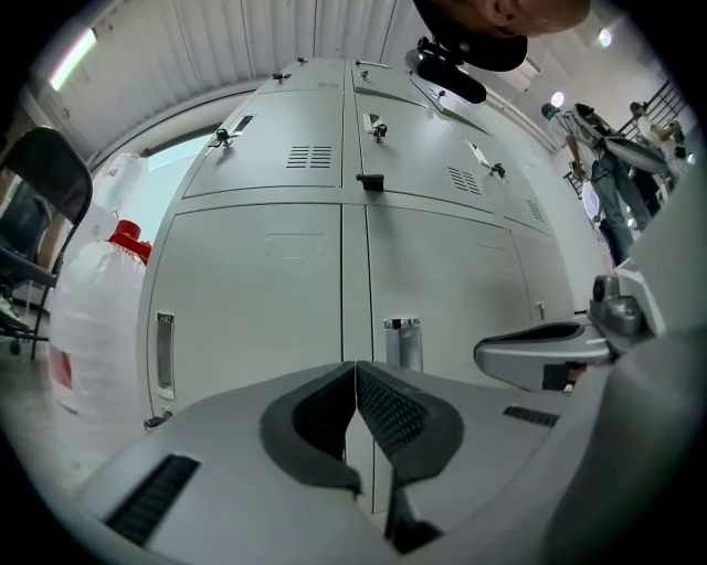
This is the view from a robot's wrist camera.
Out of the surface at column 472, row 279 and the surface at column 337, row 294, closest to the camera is the surface at column 337, row 294.
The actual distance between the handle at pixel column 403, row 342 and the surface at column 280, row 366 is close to 12.7 centimetres.
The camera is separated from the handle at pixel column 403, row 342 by 16.5 centimetres.
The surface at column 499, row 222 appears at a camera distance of 24.4 centimetres.
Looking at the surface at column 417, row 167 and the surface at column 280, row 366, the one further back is the surface at column 417, row 167.
